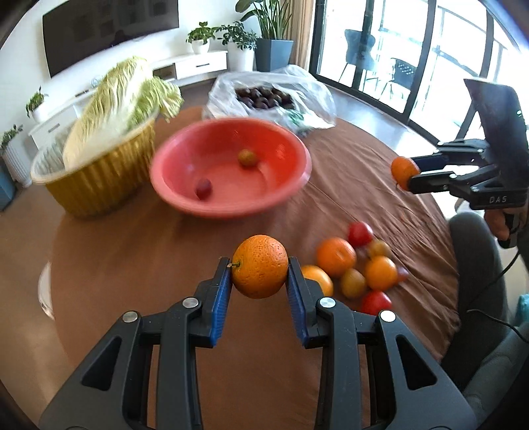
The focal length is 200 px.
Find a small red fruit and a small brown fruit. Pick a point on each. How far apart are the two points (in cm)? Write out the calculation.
Small red fruit: at (203, 188), depth ≈ 25.9 cm
Small brown fruit: at (248, 158), depth ≈ 29.5 cm
Gap across the image ≈ 7.5 cm
Depth gap = 29.5 - 25.9 = 3.6 cm
Total distance = √(gap across the image² + depth gap²) = √(7.5² + 3.6²) = 8.3 cm
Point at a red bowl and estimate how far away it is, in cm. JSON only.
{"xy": [291, 185], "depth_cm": 20.4}
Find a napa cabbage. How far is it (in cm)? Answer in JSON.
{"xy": [112, 106], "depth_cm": 19.7}
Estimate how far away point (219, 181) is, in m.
0.29
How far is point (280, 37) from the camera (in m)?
1.62
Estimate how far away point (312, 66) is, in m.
2.22
